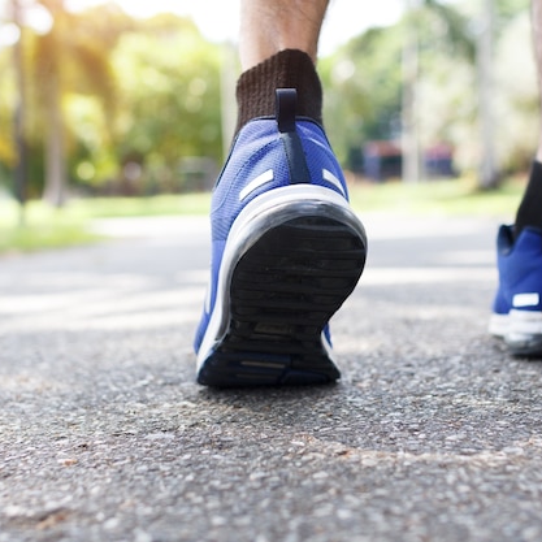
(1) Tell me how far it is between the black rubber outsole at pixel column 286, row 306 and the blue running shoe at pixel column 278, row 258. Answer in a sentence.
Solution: Measured point to point, the black rubber outsole at pixel column 286, row 306 and the blue running shoe at pixel column 278, row 258 are 3.9 cm apart.
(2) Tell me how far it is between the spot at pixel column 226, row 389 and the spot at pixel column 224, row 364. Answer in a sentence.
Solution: Measured point to point, the spot at pixel column 226, row 389 and the spot at pixel column 224, row 364 are 4.6 cm apart.
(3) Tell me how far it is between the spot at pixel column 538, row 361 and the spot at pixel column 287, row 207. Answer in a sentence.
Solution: Measured point to point, the spot at pixel column 538, row 361 and the spot at pixel column 287, row 207 are 27.7 cm apart.
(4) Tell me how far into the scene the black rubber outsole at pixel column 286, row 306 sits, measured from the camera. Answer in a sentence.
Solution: Along the camera's viewing axis, the black rubber outsole at pixel column 286, row 306 is 80.6 cm out.
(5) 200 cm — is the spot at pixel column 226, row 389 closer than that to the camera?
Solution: yes
